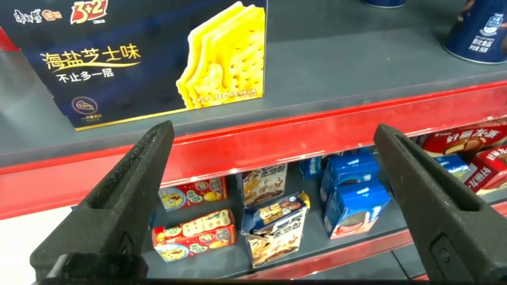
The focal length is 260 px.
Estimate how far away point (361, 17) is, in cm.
35.3
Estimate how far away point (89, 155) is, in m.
0.190
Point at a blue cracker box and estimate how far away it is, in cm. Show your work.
Position in the image: (358, 200)
Endpoints: (324, 214), (388, 203)
Span in pixels = sqrt((388 - 324)^2 + (214 - 203)^2) = 65 px
Real span ≈ 12.6 cm
Depth = focal length * real span / span in pixels = 260 * 12.6 / 65 = 50.4 cm
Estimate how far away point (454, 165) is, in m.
0.553
